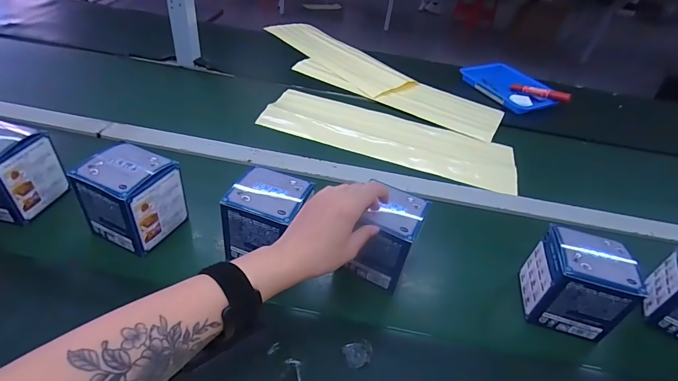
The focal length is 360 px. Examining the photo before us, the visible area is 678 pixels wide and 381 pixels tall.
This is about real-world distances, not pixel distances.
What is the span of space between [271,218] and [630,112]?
1.396 metres

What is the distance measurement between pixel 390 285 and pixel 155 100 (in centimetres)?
74.9

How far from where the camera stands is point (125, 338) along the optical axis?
216 millimetres

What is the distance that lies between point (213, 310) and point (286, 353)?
132 millimetres

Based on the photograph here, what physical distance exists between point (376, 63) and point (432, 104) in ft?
0.636

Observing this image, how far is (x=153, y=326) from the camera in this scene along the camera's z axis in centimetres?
22.8

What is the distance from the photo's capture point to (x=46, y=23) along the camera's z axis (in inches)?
37.84

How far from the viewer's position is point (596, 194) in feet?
3.888

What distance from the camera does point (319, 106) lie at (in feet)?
2.532

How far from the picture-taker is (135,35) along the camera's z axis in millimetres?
1070

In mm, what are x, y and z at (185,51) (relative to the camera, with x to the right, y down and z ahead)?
(-348, -315, 818)

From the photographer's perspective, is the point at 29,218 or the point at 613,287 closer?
the point at 613,287

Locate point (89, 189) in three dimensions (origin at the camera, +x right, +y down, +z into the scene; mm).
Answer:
(-272, -1, 395)

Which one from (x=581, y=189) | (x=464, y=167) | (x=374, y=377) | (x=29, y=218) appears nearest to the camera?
(x=374, y=377)

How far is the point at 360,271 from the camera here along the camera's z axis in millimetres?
441

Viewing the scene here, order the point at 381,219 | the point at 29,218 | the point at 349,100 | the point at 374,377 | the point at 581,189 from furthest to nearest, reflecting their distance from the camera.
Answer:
the point at 581,189 > the point at 349,100 > the point at 29,218 > the point at 381,219 > the point at 374,377

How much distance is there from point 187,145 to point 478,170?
0.511 metres

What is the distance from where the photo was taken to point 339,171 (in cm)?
60.7

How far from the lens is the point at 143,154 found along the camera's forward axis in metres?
0.433

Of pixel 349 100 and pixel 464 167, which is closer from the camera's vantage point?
pixel 464 167

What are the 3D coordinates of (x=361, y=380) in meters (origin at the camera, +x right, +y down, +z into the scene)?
(0.022, 0.184, 0.348)

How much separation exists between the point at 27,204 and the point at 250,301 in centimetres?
35.9
